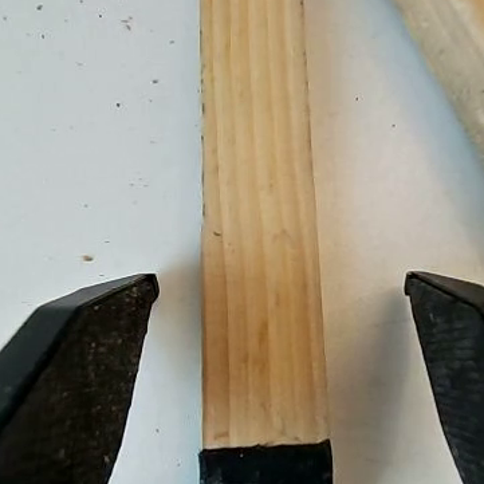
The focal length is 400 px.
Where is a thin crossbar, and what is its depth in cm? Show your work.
Location: (258, 247)
Endpoints: (201, 246), (317, 246)
Apparent span = 317 - 201 = 116 px
Actual span ~ 2.6 cm
Distance = focal length * actual span / apparent span = 400 * 2.6 / 116 = 9.0 cm
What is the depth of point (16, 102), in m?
0.110
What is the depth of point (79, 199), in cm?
10.7
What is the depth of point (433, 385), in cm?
8.4
